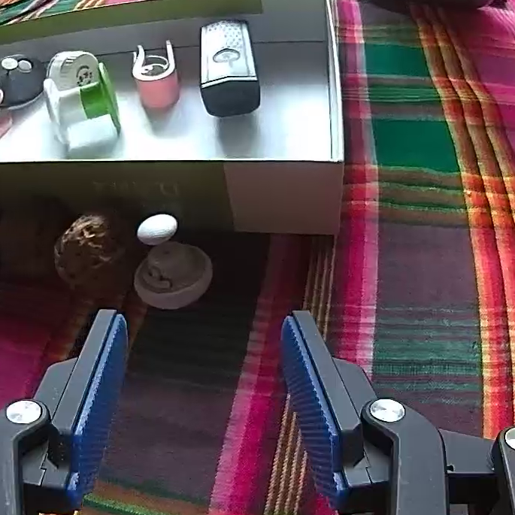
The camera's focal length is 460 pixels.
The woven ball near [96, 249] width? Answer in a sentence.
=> The width across the woven ball near [96, 249] works out to 2.7 centimetres.
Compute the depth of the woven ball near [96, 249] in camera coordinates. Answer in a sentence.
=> From the lens, the woven ball near [96, 249] is about 14.5 centimetres away.
